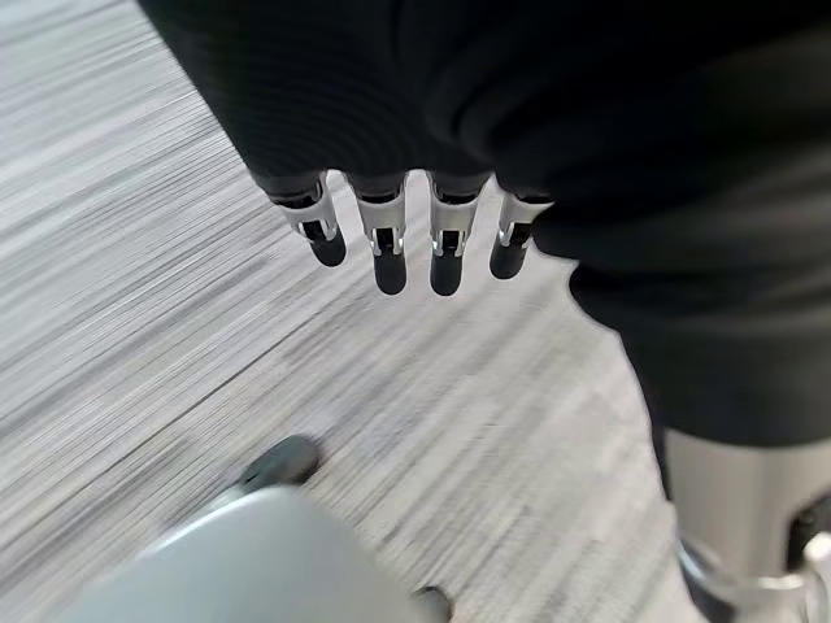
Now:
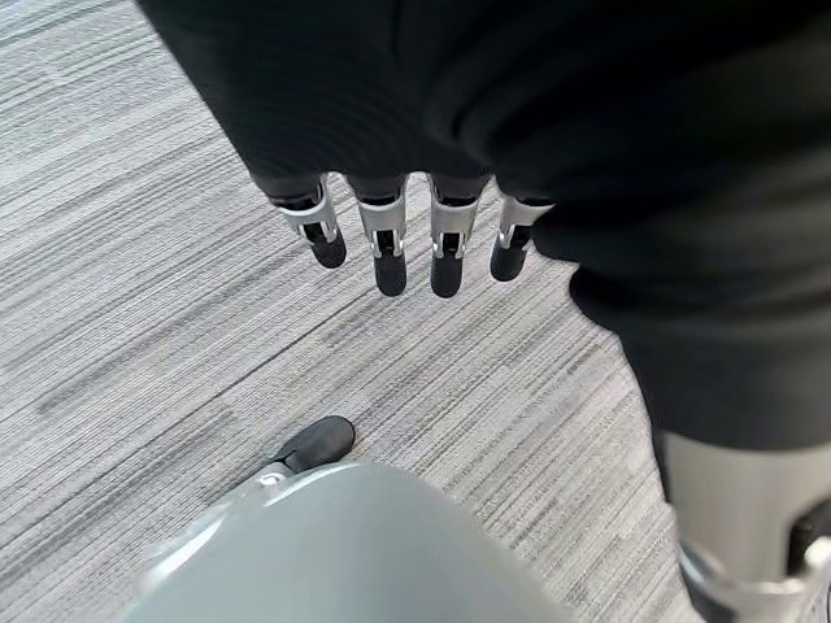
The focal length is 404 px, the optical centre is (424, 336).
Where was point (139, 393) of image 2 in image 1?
[88, 424]
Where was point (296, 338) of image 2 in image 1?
[256, 357]
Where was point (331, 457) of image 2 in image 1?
[297, 478]
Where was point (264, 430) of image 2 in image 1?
[224, 454]
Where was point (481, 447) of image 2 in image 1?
[451, 457]
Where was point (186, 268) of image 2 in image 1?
[136, 290]
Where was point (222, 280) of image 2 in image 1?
[175, 302]
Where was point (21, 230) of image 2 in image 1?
out of view
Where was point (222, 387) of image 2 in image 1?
[178, 412]
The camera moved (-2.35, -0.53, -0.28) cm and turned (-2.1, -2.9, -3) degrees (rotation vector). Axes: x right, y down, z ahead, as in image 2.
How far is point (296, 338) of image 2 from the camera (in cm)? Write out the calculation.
In image 1: (256, 357)
Lens distortion: small
Corrected for the turn = (256, 357) rotated by (2.1, 2.9, 3) degrees = (279, 334)
Shift in x = 279 - 296 = -17 px
Pixels from centre = 279 - 424 = -145 px
Depth = (focal length · move right - pixels from centre · move ahead) / shift = (404 · (-2.35) - (-145) · (-0.28)) / (-17) = (-949.4 - 40.6) / (-17) = -990 / (-17) = 58.2 cm
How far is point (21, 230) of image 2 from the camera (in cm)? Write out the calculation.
In image 1: out of view, so can't triangulate
Depth ≈ 54.6 cm
